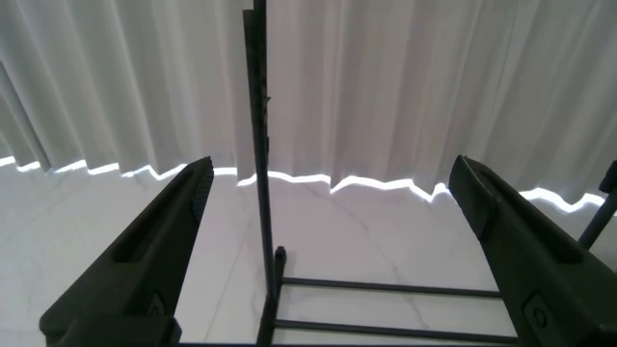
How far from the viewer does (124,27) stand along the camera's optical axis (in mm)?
1122

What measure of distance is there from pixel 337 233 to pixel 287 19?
2.600ft

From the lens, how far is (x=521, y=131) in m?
1.257

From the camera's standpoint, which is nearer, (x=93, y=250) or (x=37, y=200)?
(x=93, y=250)

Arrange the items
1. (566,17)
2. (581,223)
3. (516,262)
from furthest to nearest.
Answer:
(581,223) → (566,17) → (516,262)

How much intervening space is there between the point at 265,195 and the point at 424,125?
0.897 meters

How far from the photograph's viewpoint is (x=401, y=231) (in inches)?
46.55

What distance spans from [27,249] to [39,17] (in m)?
0.837

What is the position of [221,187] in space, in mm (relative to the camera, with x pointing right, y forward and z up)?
(-380, 1369, -52)

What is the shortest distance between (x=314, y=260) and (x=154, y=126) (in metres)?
0.880

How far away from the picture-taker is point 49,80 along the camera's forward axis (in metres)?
1.258

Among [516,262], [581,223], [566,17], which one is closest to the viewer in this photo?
[516,262]

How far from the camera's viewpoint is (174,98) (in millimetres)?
1294

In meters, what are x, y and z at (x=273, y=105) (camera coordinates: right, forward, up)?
(-0.144, 1.292, 0.289)

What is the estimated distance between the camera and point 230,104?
4.090 ft

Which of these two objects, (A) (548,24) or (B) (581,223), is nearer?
(A) (548,24)

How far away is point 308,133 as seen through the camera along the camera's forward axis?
4.392 feet

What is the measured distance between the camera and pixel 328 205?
4.266ft

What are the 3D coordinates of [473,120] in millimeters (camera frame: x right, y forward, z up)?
(656, 1239, 221)

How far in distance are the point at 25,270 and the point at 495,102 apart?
1.747 metres

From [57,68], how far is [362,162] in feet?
4.275

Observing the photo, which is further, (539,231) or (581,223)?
(581,223)

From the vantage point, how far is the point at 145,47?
3.857 ft
